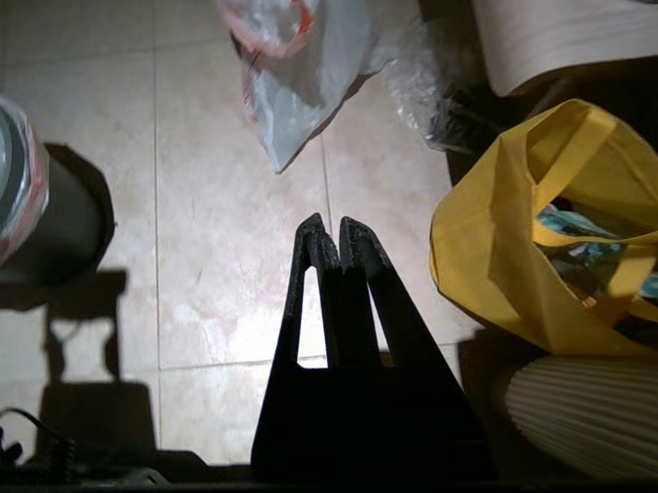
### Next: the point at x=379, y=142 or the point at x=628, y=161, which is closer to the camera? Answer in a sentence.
The point at x=628, y=161 is nearer.

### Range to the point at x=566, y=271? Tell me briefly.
Maybe 568 mm.

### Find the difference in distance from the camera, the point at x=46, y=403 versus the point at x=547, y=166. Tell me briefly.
195 mm farther.

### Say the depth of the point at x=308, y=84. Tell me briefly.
Maybe 718 mm.

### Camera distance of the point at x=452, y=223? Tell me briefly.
658 mm or so.

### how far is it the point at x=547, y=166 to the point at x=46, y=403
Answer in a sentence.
I'd say 813 mm.

